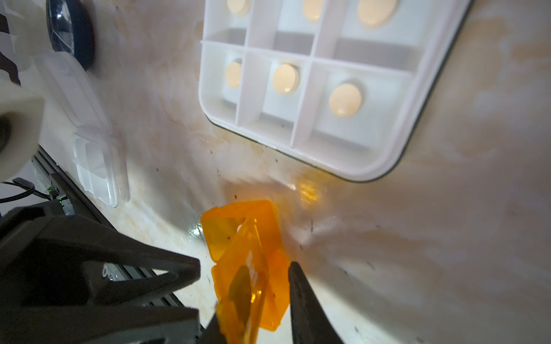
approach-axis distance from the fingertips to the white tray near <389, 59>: 0.012 metres
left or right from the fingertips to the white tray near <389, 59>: right
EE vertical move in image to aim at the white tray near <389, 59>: up
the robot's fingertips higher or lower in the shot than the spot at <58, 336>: higher
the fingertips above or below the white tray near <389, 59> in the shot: below
